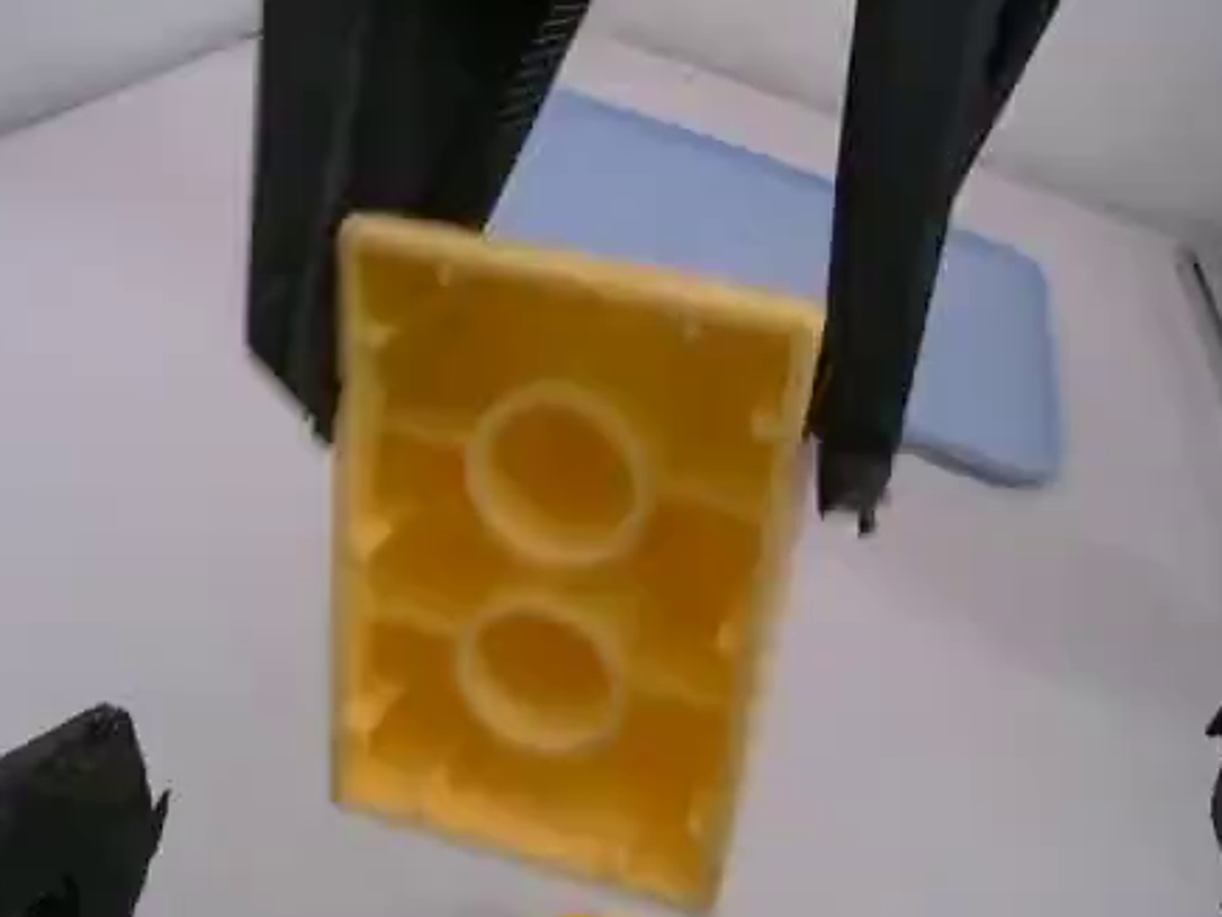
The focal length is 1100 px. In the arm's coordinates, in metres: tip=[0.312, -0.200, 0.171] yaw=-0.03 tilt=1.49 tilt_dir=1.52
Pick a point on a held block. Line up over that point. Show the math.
Held block: at (556, 553)
Going straight down, the gripper lands at: (685, 761)
Error right in the picture: about -0.015 m
Error up in the picture: about -0.003 m
Picture right, in the arm's axes = (cos(yaw), sin(yaw)) = (cos(-0.03), sin(-0.03)) = (1.000, -0.030)
Picture up, in the arm's axes = (-sin(yaw), cos(yaw)) = (0.030, 1.000)
Move = error right * picture right + error up * picture up = -0.015 * (1.000, -0.030) + (-0.003) * (0.030, 1.000) = (-0.015, -0.003) m
New position = tip + move = (0.312, -0.200) + (-0.015, -0.003) = (0.297, -0.203) m
Distance to move = sqrt((-0.015)^2 + (-0.003)^2) = 0.015 m
Lined up to begin with (within 0.02 m)? 0.015 < 0.02, so yes
